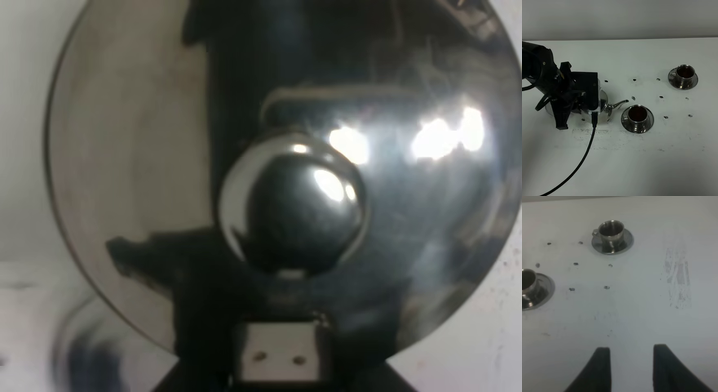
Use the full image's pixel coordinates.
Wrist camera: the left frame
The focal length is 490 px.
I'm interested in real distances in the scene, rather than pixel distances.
[INFO] line length point <12, 42> to point <485, 326>: 23.0 cm
[INFO] measured depth of point <446, 364>: 20.9 cm
[INFO] point <485, 326> depth: 20.2 cm
[INFO] d(point <35, 66>, point <15, 56>): 1.1 cm
